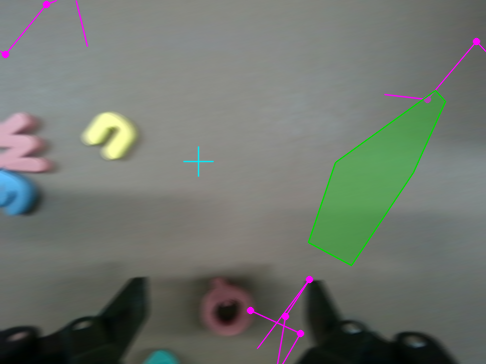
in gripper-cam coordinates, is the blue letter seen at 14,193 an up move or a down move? up
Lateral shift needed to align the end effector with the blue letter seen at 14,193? 12.8 centimeters left
